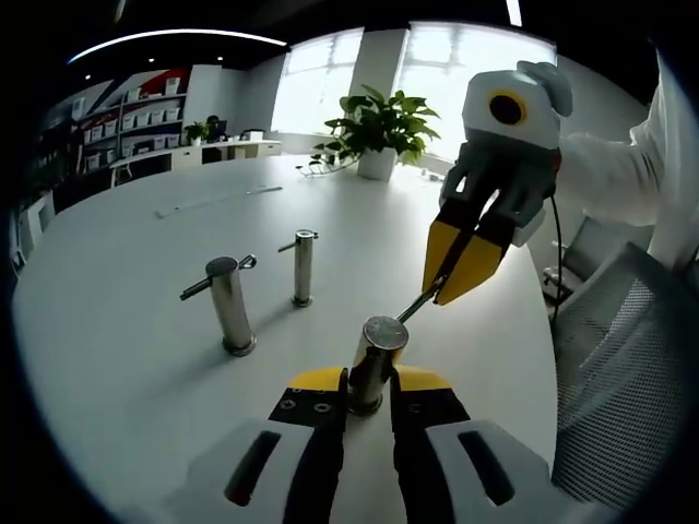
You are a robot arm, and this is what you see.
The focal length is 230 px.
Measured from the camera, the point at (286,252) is 10.2 in away.
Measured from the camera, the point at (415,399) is 3.0 in away.
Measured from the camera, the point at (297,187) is 20.8 in away.
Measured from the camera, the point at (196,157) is 75.9 in away.
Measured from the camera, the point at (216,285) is 4.1 in away.
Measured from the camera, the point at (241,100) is 144.4 in away.
